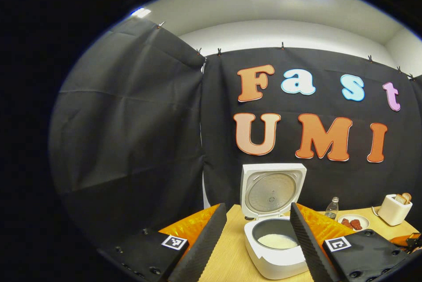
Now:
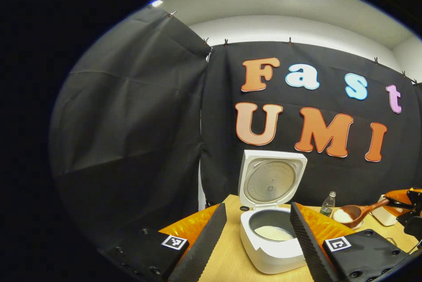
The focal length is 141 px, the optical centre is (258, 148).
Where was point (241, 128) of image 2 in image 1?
[240, 139]
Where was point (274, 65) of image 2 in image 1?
[269, 73]
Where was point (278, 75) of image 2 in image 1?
[274, 82]
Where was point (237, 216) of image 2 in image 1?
[241, 226]
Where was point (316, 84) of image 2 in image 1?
[312, 89]
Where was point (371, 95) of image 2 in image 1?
[368, 95]
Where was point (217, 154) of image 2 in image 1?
[219, 165]
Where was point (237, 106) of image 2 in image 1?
[236, 117]
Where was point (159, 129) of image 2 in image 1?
[160, 144]
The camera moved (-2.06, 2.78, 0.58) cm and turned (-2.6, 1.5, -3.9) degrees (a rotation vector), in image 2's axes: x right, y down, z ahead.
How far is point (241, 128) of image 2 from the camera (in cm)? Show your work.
Match in image 1: (240, 139)
Lens distortion: small
With the camera's turn undone = (240, 139) rotated by (2.6, -1.5, 3.9) degrees = (237, 131)
Shift in x = 237 - 241 = -4 px, too small to triangulate
Estimated depth: about 92.8 cm
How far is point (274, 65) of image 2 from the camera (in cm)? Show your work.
Match in image 1: (269, 73)
Lens distortion: too large to triangulate
Estimated depth: about 83.6 cm
